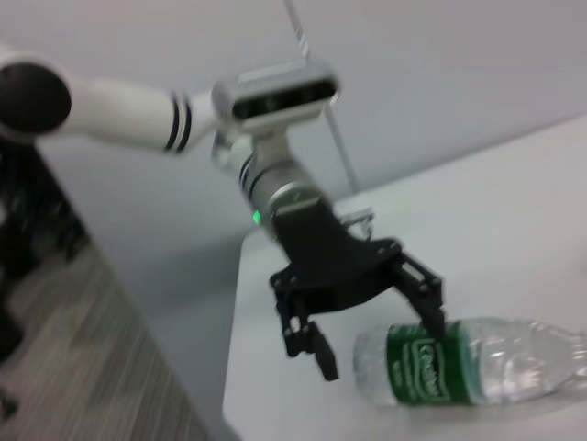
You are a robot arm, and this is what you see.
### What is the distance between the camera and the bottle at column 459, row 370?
38.2 cm

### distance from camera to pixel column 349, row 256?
38.3 cm

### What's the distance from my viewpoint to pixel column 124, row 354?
201.3 cm

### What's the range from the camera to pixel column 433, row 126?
83.2 cm

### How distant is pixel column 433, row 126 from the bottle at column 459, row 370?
52.0 cm

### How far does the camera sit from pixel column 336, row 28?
77.2 cm

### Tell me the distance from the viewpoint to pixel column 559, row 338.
37.3 cm

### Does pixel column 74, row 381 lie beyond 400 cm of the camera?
no

